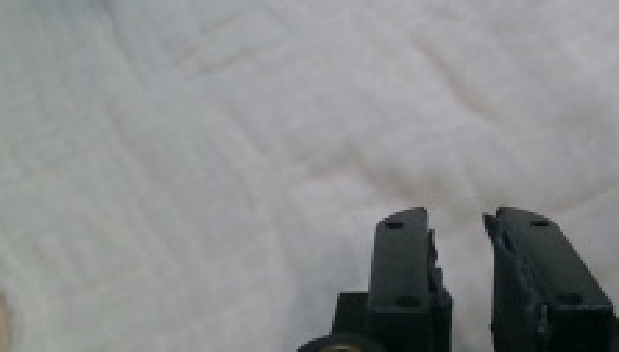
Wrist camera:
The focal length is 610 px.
How far do you reckon the spot at pixel x=600, y=48 is from the spot at pixel x=453, y=210?
(1) 2.4 inches (2) 4.5 inches

1

How far do you reckon the spot at pixel x=592, y=250 is from the spot at pixel x=386, y=76?
(1) 9.6 inches (2) 5.2 inches (3) 2.8 inches

3

How far do you reckon the spot at pixel x=288, y=317 is from the spot at pixel x=361, y=23?
(1) 2.3 inches (2) 3.4 inches

2

Out of the spot at pixel x=453, y=210 and the spot at pixel x=218, y=104, which is closer in?
(1) the spot at pixel x=218, y=104 (2) the spot at pixel x=453, y=210

2

Depth ordering question: the spot at pixel x=600, y=48 in front of the spot at pixel x=592, y=250 relative to the camera?
(1) Yes (2) No

2

From the camera, how far is the spot at pixel x=288, y=317?
(1) 11.5 inches (2) 5.4 inches

2

distance camera the spot at pixel x=361, y=23
(1) 6.9 inches (2) 3.6 inches (3) 1.9 inches

1

